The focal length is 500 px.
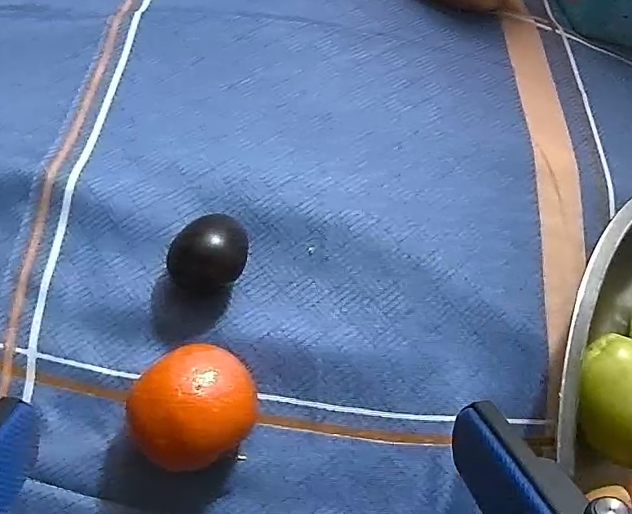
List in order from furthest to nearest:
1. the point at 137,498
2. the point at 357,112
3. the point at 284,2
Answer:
the point at 284,2 → the point at 357,112 → the point at 137,498

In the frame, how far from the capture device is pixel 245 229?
177 millimetres

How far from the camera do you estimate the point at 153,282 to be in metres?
0.165

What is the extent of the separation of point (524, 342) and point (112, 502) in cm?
15.4

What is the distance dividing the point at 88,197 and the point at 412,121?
0.135m

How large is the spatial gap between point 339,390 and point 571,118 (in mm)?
176

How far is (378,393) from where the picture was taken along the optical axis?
0.161 meters

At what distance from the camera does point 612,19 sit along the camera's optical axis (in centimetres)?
24.6

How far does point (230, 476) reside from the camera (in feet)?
0.476

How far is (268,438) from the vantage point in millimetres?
152

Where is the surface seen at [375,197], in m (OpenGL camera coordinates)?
(0.023, 0.022, -0.187)

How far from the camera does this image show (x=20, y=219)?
0.165m

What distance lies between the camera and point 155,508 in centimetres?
13.7

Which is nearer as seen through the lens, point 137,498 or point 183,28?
point 137,498

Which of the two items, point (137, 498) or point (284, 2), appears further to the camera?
point (284, 2)

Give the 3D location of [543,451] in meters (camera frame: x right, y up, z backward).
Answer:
(0.087, -0.071, -0.163)

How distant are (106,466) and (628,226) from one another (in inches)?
8.13

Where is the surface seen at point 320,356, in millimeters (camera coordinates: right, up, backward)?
(2, -32, -162)

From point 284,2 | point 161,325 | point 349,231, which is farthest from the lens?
point 284,2

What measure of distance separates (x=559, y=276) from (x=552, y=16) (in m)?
0.182

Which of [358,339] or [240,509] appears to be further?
[358,339]

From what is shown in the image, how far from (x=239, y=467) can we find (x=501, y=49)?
230 millimetres

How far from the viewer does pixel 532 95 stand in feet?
0.735
